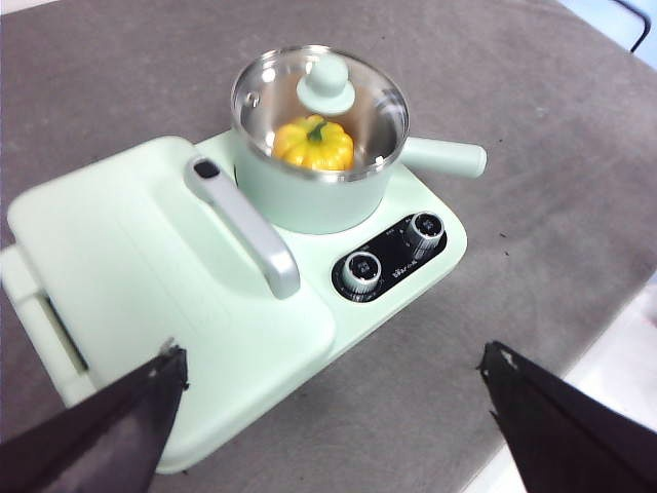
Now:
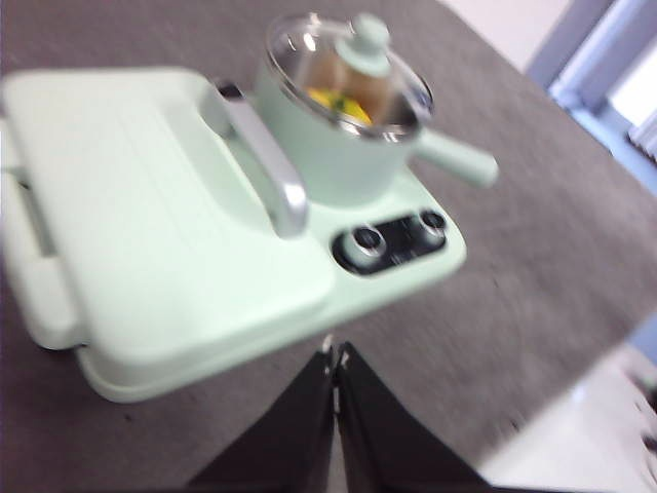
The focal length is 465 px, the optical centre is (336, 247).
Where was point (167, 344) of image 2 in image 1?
[200, 430]
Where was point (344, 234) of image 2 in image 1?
[342, 262]
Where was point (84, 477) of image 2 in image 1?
out of view
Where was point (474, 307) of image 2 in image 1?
[487, 285]
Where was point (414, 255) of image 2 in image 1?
[414, 262]
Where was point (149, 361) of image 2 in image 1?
[188, 447]
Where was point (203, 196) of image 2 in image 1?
[204, 274]
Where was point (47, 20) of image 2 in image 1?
[30, 88]
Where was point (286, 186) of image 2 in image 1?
[274, 257]
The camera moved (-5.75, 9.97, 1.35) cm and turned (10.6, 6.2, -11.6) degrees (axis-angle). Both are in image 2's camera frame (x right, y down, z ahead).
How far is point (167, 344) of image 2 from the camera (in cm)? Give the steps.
In image 1: (200, 430)
Lens distortion: small
With the camera's turn undone = (200, 430) rotated by (-10.6, -6.2, 11.6) degrees = (79, 507)
Disparity in y = 507 − 344 = 163 px
Pixels from centre = 507 − 247 = 260 px
Depth = (focal length × move down − pixels from centre × move ahead) ÷ disparity = (465 × 9.97 − 260 × 1.35) ÷ 163 = (4636.05 − 351) ÷ 163 = 4285.05 ÷ 163 = 26.3 cm
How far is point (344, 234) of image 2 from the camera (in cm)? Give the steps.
In image 1: (342, 262)
Lens distortion: small
With the camera's turn undone = (342, 262) rotated by (-10.6, -6.2, 11.6) degrees = (279, 345)
Disparity in y = 345 − 234 = 111 px
Pixels from centre = 345 − 247 = 98 px
Depth = (focal length × move down − pixels from centre × move ahead) ÷ disparity = (465 × 9.97 − 98 × 1.35) ÷ 111 = (4636.05 − 132.3) ÷ 111 = 4503.75 ÷ 111 = 40.6 cm
